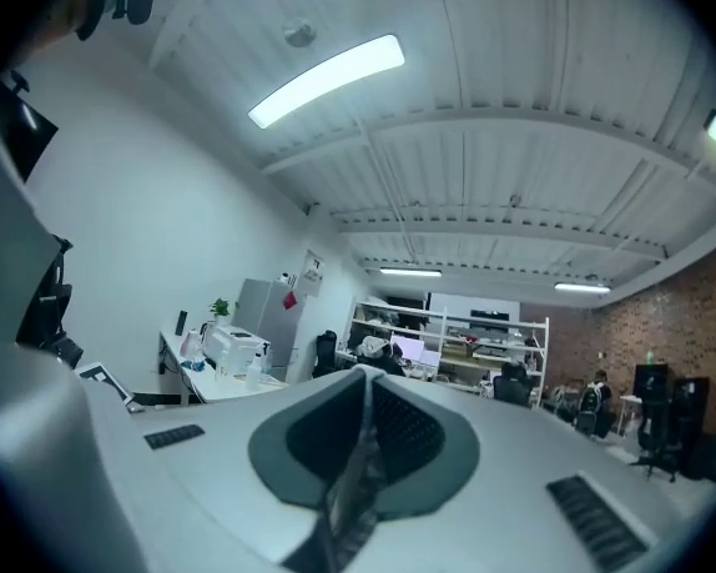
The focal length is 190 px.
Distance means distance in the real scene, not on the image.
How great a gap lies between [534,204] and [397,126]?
1.730 m

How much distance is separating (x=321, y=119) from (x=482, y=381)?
4192 mm

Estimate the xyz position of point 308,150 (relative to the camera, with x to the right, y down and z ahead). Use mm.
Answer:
(-485, -1291, 1514)

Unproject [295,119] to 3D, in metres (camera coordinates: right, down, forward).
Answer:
(-0.619, -1.572, 1.358)

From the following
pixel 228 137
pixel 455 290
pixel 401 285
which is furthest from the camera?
pixel 401 285

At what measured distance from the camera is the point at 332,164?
1878 millimetres

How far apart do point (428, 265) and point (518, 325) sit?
2.143 metres

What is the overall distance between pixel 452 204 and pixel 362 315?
9.368ft

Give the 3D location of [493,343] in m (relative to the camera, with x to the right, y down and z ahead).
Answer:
(2.405, 1.051, 2.801)

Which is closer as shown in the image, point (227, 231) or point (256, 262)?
point (227, 231)

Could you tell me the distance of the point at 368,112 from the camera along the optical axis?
1197 mm

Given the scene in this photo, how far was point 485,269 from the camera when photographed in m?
3.250

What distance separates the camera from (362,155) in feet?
5.498

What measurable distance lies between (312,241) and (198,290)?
1543mm

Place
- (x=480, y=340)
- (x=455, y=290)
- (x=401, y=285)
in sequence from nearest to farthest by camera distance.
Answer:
(x=480, y=340) < (x=455, y=290) < (x=401, y=285)

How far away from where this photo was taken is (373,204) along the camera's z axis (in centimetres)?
241.6

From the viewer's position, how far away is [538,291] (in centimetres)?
294.9

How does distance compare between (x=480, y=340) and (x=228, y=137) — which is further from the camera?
(x=480, y=340)

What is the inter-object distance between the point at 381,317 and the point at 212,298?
3571 millimetres

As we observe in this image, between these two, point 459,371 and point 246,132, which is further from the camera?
point 459,371

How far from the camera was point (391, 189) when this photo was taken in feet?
6.730

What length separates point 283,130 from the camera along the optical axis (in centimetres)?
149.5

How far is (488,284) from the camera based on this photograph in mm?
3487
